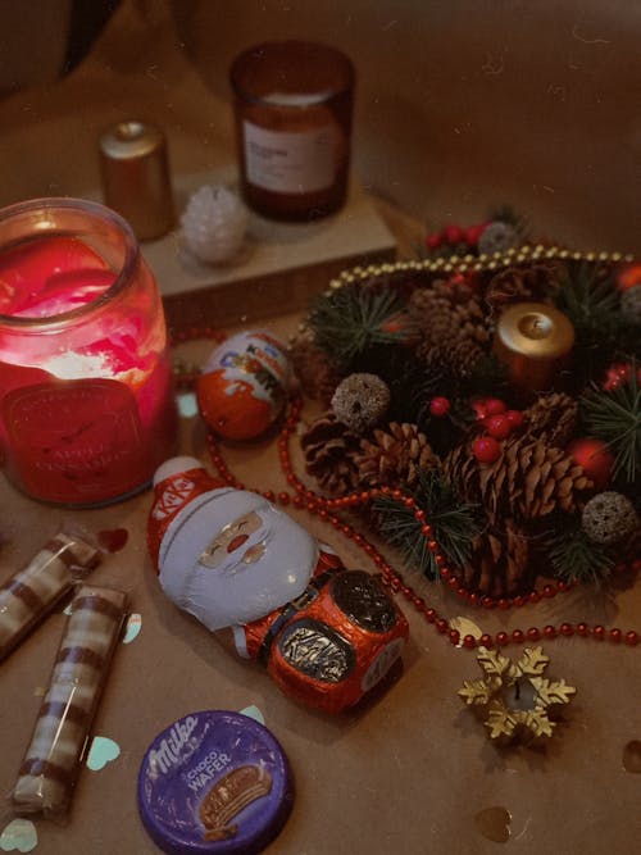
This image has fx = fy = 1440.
**Question:** Looking at the picture, what's the actual width of the amber glass candle at x=294, y=127 (centimeters)?
**Answer:** 6.5 cm.

**Question:** Estimate depth: the foil-wrapped chocolate ornament at x=272, y=589. Report lengths in centimeters.
**Answer:** 66.0 cm.

**Question:** Held next to each other, which is bigger, the striped chocolate bar wrapper at x=71, y=703 or the foil-wrapped chocolate ornament at x=272, y=589?
**Answer:** The foil-wrapped chocolate ornament.

**Question:** If you measured the amber glass candle at x=294, y=127 with a tape, what would you get along its longest side (centimeters)?
**Answer:** 10.2 cm.

